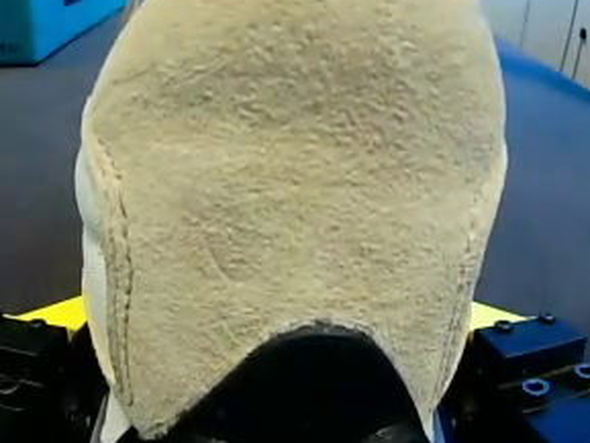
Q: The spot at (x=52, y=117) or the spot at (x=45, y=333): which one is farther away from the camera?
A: The spot at (x=52, y=117)
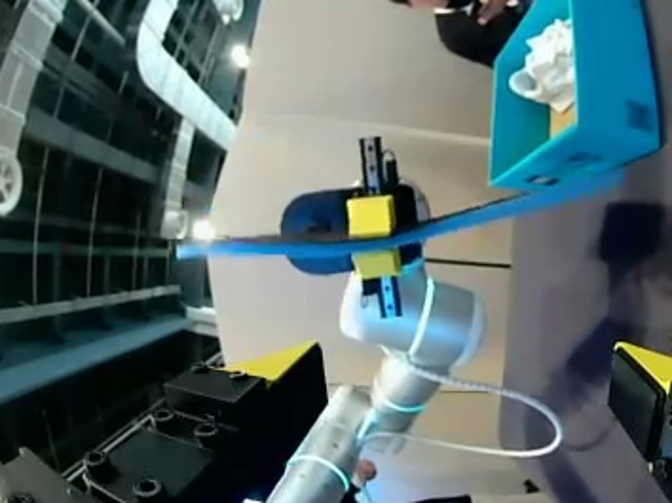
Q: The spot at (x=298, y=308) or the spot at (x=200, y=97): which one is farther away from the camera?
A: The spot at (x=200, y=97)
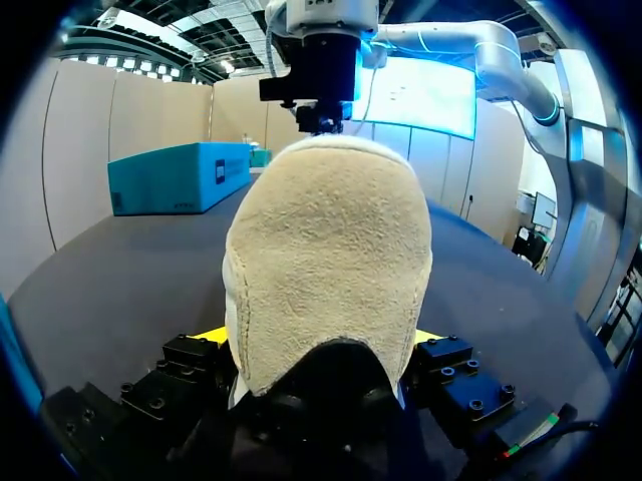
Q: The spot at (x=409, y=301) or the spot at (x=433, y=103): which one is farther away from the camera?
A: The spot at (x=433, y=103)
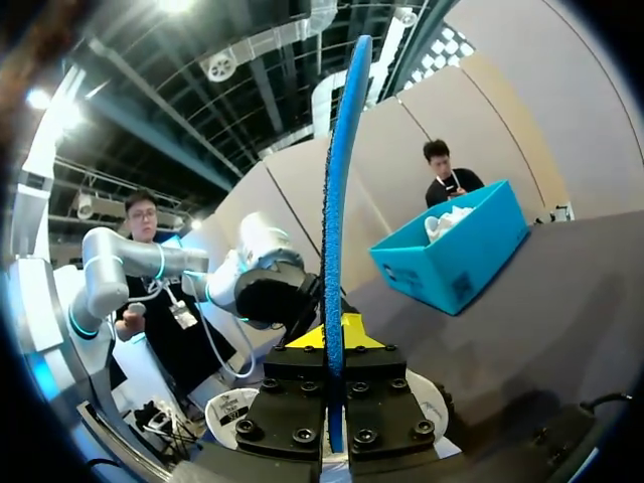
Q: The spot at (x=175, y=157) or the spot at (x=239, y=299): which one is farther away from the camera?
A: The spot at (x=175, y=157)
